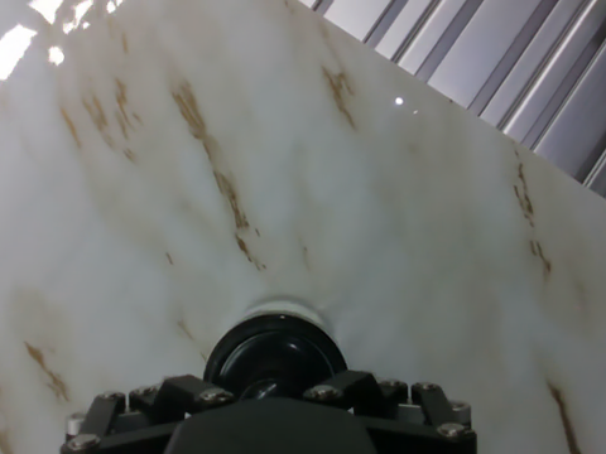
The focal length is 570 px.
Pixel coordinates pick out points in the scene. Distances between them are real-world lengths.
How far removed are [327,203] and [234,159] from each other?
0.067 meters

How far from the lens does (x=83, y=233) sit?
0.360 m

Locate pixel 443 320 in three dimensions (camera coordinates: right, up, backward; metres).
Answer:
(0.088, -0.059, -0.364)

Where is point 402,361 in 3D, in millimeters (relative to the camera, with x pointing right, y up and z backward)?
(62, -84, -362)

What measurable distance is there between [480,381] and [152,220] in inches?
9.07

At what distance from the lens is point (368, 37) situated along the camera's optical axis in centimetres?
37.4

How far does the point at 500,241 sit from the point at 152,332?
0.228 metres

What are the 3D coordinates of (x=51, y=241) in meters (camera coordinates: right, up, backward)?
(-0.161, -0.009, -0.359)

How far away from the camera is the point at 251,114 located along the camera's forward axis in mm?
367

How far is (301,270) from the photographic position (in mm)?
364

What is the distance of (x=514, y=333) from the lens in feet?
1.198

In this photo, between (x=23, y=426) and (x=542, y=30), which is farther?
(x=542, y=30)

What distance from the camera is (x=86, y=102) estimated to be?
14.33 inches

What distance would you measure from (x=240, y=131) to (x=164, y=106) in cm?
5.2

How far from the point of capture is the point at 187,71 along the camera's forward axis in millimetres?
367

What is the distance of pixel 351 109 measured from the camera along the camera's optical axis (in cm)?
36.9

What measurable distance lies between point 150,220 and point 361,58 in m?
0.171

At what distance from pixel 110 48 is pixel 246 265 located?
0.167 metres

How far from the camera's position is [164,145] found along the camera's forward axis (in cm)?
36.4
